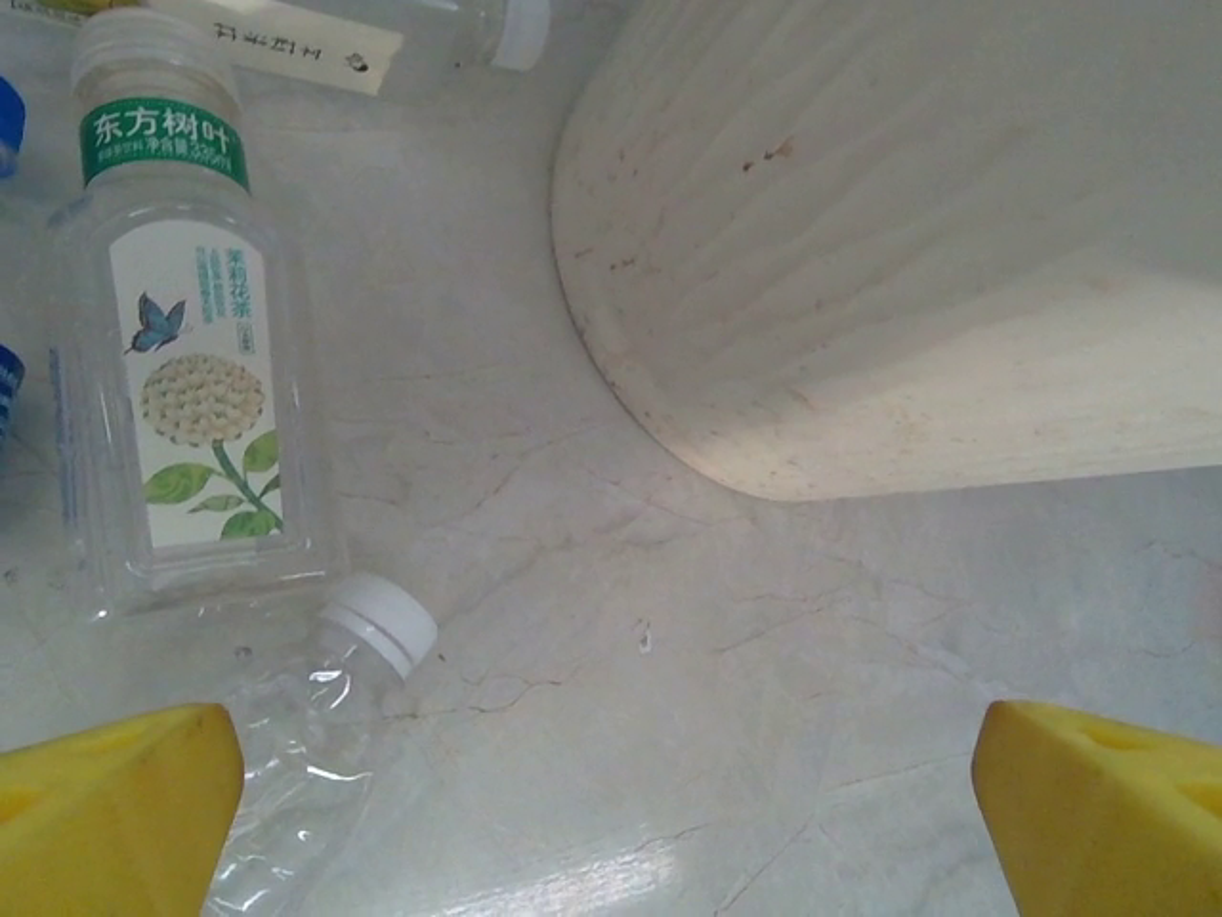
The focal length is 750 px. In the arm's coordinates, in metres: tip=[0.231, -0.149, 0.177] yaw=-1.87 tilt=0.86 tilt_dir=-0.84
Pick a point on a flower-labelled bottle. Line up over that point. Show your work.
Flower-labelled bottle: pixel (197, 501)
Where the gripper would land: (360, 697)
Gap right in the image ≈ -0.046 m
Gap up in the image ≈ 0.043 m
Image right, in the arm's axes = (cos(yaw), sin(yaw)) = (cos(-1.87), sin(-1.87)) = (-0.295, -0.956)
Image up, in the arm's axes = (-sin(yaw), cos(yaw)) = (0.956, -0.295)
Move = gap right × image right + gap up × image up = -0.046 × (-0.295, -0.956) + 0.043 × (0.956, -0.295) = (0.055, 0.031) m
New position = tip + move = (0.231, -0.149) + (0.055, 0.031) = (0.286, -0.118) m
Distance to move = √(0.055² + 0.031²) = 0.063 m
Lined up before the move (within 0.02 m)? 0.063 ≥ 0.02, so no
